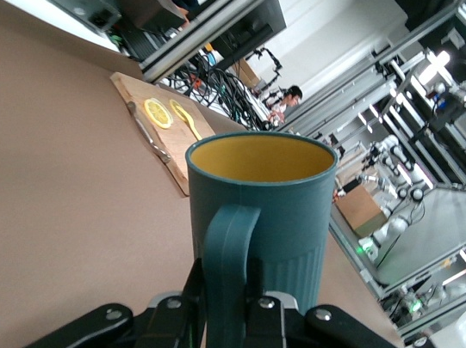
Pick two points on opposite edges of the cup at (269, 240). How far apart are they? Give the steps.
Real size ~ 6.4 cm
Endpoints: (194, 246), (326, 236)
Apparent size = sqrt((326 - 194)**2 + (246 - 236)**2) = 132 px
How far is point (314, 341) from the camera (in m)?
0.104
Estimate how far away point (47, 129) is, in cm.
33.9
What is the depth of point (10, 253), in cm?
22.7
